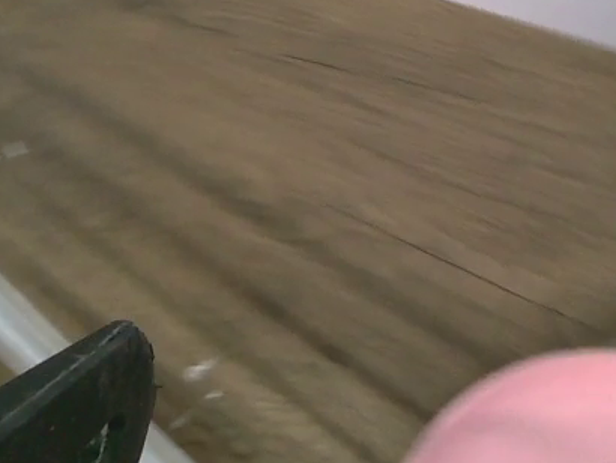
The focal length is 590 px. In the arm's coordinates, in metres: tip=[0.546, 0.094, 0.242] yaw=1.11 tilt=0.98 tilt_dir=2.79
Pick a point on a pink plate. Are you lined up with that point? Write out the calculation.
Pink plate: pixel (540, 436)
Where the gripper would land if lowered straight down: (459, 443)
Offset right in the picture ≈ 0.036 m
Offset up in the picture ≈ 0.003 m
Picture right, in the arm's axes = (cos(yaw), sin(yaw)) = (cos(1.11), sin(1.11)) = (0.445, 0.896)
Picture up, in the arm's axes = (-sin(yaw), cos(yaw)) = (-0.896, 0.445)
Move = offset right * picture right + offset up * picture up = 0.036 * (0.445, 0.896) + 0.003 * (-0.896, 0.445) = (0.013, 0.034) m
Target = tip + move = (0.546, 0.094) + (0.013, 0.034) = (0.559, 0.128) m
Length of the move = sqrt(0.013^2 + 0.034^2) = 0.036 m
Lined up (within 0.02 m)? 0.036 >= 0.02, so no
